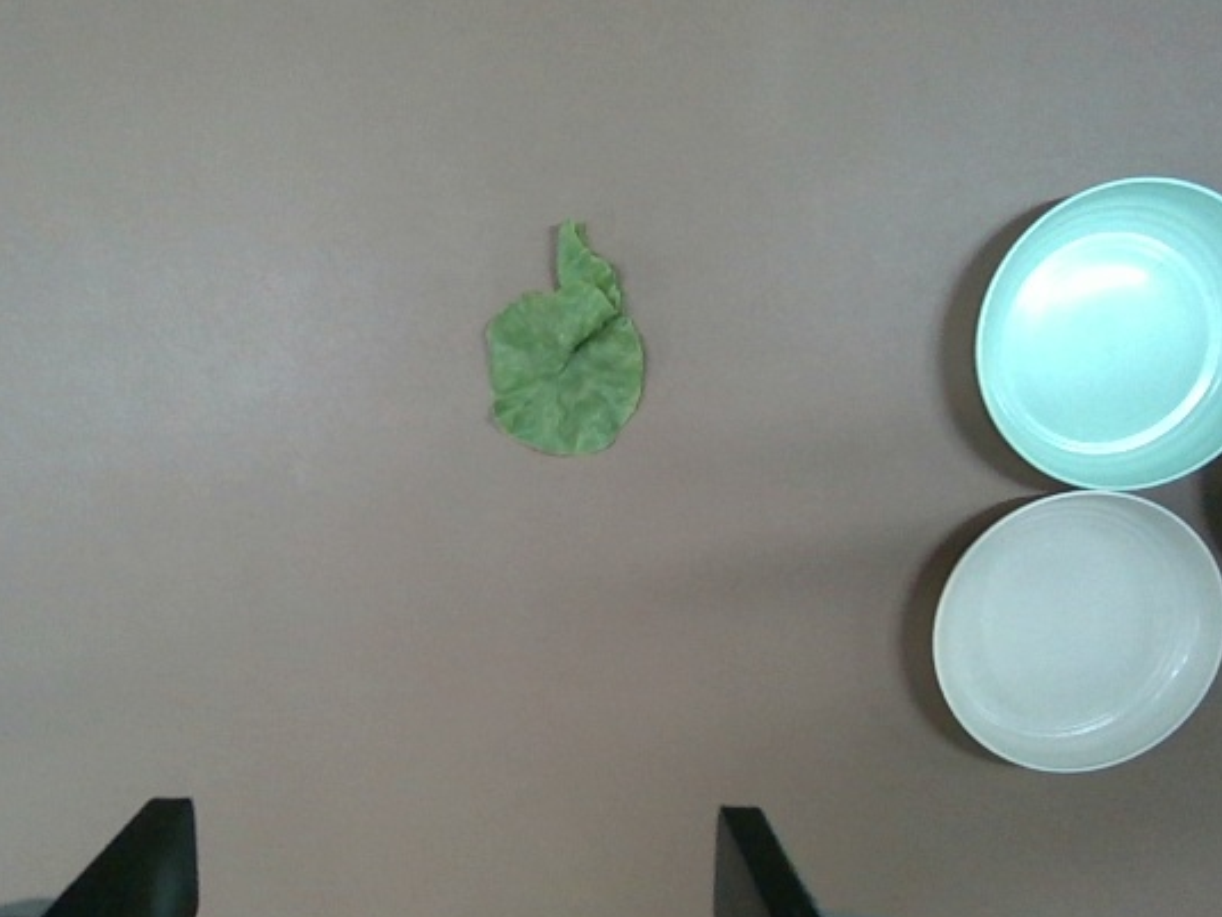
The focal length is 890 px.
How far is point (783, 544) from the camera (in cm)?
61.3
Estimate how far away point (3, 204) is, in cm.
58.4
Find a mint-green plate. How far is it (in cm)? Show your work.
Location: (1106, 329)
Opposite edges: (1105, 185), (1105, 489)
Span in pixels = 489 - 185 = 304 px
Physical span ≈ 19.4 cm
Depth = focal length * physical span / span in pixels = 890 * 19.4 / 304 = 56.8 cm
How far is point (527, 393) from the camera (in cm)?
59.5
